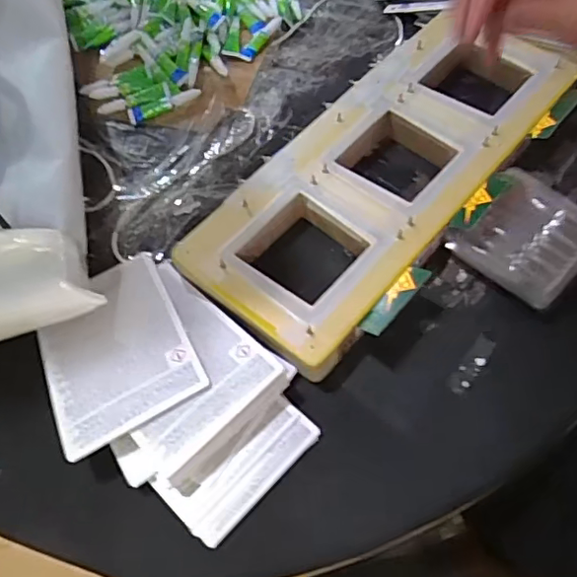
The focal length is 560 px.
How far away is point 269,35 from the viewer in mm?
660

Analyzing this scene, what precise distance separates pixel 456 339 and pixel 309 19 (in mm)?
445

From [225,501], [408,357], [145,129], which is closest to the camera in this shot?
[225,501]

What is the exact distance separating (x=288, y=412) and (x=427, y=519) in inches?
5.00

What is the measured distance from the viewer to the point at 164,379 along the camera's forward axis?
0.43 metres

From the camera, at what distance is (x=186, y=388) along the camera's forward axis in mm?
426

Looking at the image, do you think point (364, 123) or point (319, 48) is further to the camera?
point (319, 48)

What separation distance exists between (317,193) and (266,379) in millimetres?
183

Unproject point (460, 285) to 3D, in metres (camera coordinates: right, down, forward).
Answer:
(0.152, -0.003, 0.498)

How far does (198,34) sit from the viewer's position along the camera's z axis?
65.2 cm

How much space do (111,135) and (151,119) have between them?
46 millimetres

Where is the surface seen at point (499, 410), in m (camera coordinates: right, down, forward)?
(0.166, 0.096, 0.444)

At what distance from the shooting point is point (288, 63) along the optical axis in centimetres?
65.4

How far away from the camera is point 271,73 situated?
2.117 feet

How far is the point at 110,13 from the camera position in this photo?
0.69 m

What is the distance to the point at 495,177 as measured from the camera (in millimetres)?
505

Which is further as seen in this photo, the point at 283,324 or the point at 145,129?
the point at 145,129

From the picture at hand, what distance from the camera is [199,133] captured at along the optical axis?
0.60m

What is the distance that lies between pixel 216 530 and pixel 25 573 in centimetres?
14.5

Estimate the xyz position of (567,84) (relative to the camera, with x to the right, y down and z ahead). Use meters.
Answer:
(0.267, -0.195, 0.537)

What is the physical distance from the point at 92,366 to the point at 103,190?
7.93 inches

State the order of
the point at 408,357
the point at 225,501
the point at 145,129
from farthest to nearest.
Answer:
the point at 145,129 → the point at 408,357 → the point at 225,501
